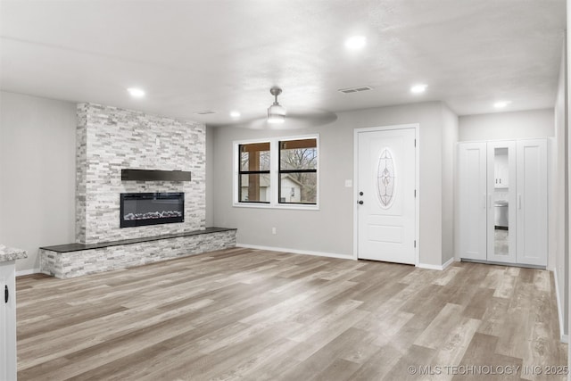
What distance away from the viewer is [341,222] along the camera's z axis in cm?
641

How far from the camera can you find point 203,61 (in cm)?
377

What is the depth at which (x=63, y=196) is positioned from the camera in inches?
222

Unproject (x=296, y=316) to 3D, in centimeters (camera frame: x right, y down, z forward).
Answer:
(10, 114, 353)

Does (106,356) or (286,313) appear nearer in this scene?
(106,356)

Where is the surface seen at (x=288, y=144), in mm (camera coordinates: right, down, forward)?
(57, -847, 7129)

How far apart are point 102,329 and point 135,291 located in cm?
119

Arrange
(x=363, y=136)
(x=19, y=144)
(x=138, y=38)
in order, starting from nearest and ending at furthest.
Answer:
(x=138, y=38)
(x=19, y=144)
(x=363, y=136)

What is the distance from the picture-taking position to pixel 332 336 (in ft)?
9.98

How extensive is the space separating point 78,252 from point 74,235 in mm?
749

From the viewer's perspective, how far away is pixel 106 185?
587cm

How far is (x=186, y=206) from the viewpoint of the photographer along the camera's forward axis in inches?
282

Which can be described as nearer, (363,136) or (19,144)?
(19,144)

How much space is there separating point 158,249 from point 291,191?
252 cm

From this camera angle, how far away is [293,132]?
6.92 metres

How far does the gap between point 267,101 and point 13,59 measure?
289 centimetres

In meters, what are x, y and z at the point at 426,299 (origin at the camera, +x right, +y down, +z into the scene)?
(1.46, 1.13, 4.05)

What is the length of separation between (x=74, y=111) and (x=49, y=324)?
350cm

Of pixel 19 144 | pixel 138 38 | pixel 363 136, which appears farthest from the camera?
pixel 363 136

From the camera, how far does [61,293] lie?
4293 millimetres

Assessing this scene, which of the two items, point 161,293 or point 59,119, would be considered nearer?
point 161,293

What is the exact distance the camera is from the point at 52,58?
369cm

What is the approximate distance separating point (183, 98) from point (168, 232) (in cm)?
251
